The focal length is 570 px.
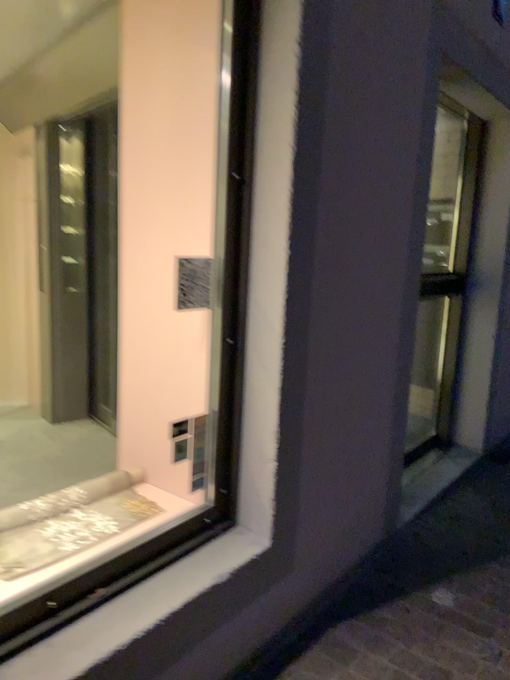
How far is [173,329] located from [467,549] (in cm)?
167

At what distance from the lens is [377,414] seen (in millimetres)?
2205

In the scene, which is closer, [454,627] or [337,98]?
[337,98]

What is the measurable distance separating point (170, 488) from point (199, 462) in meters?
0.16

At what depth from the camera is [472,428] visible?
3.63m

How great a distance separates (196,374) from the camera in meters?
1.84

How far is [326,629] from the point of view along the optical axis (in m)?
1.91

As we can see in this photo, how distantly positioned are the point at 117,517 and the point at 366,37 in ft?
5.41

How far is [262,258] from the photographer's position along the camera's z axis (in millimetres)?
1655

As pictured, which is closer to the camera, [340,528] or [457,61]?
[340,528]

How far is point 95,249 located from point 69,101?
111 centimetres

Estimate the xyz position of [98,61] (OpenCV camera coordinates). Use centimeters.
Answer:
(-116, -202, 421)

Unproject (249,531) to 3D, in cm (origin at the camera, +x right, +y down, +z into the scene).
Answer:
(-1, 63, 178)

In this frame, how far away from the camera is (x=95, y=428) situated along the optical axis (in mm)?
3959

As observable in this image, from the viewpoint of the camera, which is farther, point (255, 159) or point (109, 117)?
point (109, 117)

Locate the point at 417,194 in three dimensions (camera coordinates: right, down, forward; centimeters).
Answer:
(65, -55, 224)

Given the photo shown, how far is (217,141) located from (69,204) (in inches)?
118

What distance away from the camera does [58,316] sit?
4188 mm

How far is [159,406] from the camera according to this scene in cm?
189

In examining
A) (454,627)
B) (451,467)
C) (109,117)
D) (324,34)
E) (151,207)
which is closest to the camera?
(324,34)

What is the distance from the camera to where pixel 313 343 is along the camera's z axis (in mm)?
1773

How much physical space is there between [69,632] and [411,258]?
5.76 ft

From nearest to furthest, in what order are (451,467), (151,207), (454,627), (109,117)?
(151,207) < (454,627) < (451,467) < (109,117)
